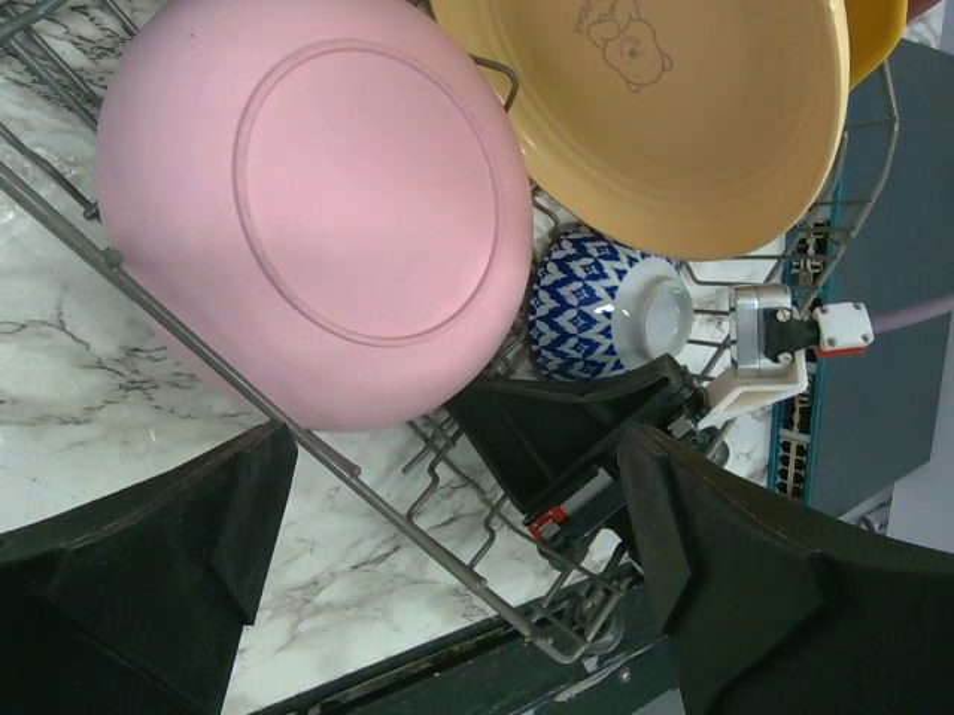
Looking at the smooth round pink plate at (316, 189) and the patterned blue-white bowl at (611, 304), the one lying closer to the gripper's fingertips is the smooth round pink plate.
For horizontal centring in the image, the pale yellow plate at (680, 122) has to move to the left.
Vertical direction in the photo, the pale yellow plate at (680, 122) to the patterned blue-white bowl at (611, 304): down.
